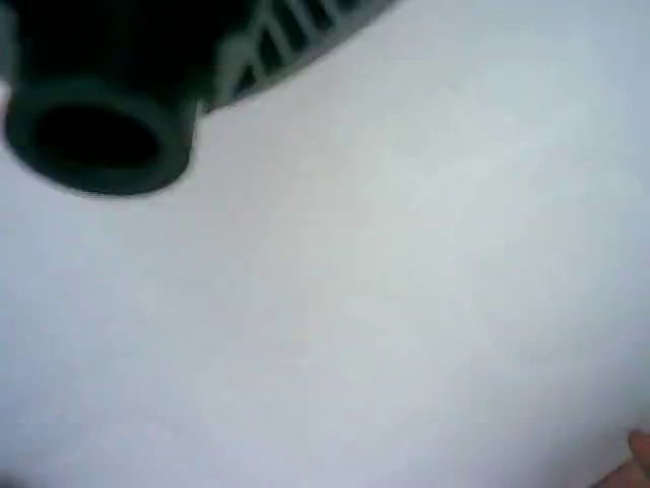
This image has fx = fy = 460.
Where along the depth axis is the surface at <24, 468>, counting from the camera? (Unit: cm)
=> ~19.2 cm
